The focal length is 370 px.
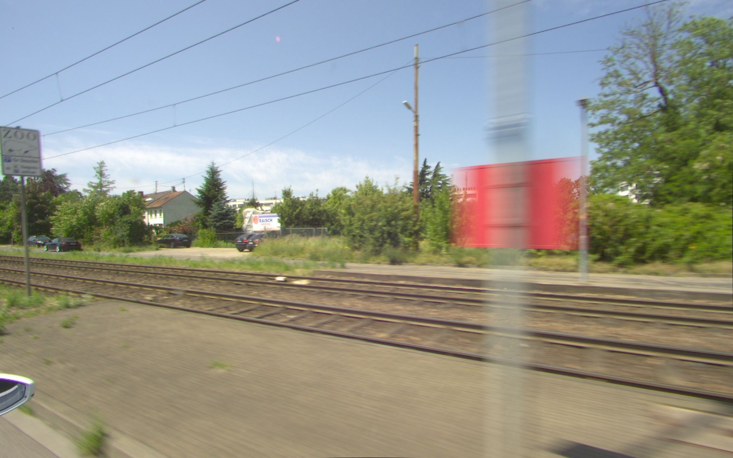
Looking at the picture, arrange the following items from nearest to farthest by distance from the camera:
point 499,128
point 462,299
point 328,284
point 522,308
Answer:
point 499,128
point 522,308
point 462,299
point 328,284

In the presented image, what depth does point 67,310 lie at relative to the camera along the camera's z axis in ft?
22.8

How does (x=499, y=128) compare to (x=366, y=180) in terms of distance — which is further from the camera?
(x=366, y=180)

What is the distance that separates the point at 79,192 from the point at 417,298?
94679 mm

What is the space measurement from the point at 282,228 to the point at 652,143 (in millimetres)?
27329

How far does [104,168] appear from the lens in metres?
66.1

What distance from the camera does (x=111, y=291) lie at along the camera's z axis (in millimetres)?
10942

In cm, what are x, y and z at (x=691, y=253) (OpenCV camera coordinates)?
(1166, 60, 1344)

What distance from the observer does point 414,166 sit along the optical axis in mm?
20814

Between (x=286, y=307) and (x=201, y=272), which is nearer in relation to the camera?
(x=286, y=307)

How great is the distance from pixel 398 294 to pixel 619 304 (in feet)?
15.2

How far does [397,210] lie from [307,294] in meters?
11.4

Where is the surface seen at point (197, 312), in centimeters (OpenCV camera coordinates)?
(-330, 142, 729)

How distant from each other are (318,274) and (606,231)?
10890 mm

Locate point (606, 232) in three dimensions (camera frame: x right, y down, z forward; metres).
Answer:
(9.24, -0.13, 14.49)

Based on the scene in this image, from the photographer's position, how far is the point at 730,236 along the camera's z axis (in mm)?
13461

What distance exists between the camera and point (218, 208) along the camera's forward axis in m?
42.5

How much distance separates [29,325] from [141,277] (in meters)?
8.59

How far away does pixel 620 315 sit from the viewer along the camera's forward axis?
6.63 metres

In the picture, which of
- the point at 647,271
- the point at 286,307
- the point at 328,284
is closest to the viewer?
the point at 286,307

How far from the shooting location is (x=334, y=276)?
1246cm

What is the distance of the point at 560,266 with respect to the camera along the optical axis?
50.2ft

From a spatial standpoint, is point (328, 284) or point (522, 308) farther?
point (328, 284)
